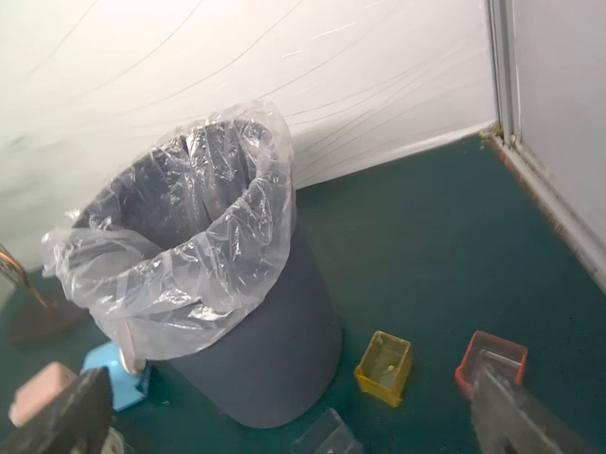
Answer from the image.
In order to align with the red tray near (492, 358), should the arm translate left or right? right
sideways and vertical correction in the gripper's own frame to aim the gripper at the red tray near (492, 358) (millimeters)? 224 to the right; 265 down
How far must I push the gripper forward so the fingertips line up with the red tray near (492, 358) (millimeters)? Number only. 225
